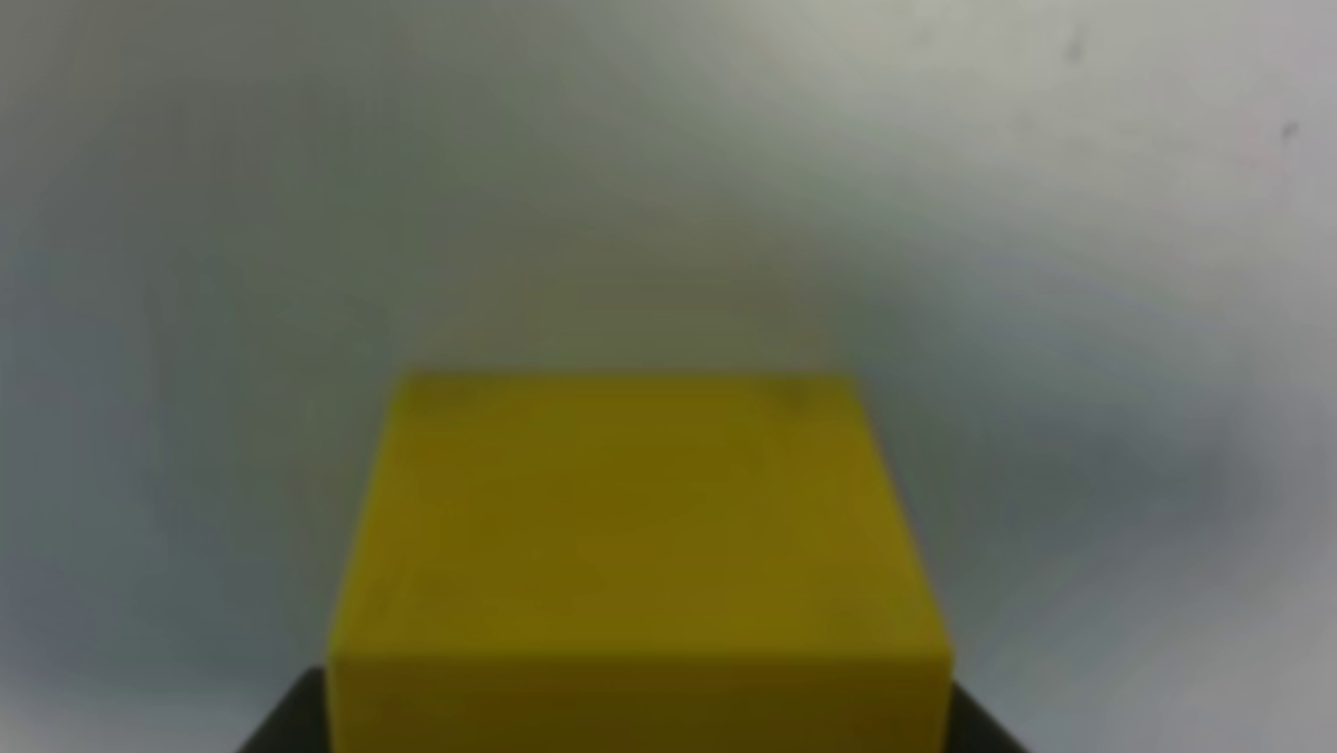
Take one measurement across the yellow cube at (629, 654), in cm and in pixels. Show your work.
Real size: about 4.1 cm
Opposite edges: (331, 654), (948, 654)
Apparent size = 948 - 331 = 617 px
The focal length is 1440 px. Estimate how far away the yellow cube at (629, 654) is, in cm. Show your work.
Depth = focal length * real size / apparent size = 1440 * 4.1 / 617 = 9.6 cm
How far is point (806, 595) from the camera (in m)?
0.101
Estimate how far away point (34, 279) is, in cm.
12.1
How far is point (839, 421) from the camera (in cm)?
12.3
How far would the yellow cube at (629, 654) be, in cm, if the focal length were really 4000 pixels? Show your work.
Depth = focal length * real size / apparent size = 4000 * 4.1 / 617 = 26.6 cm
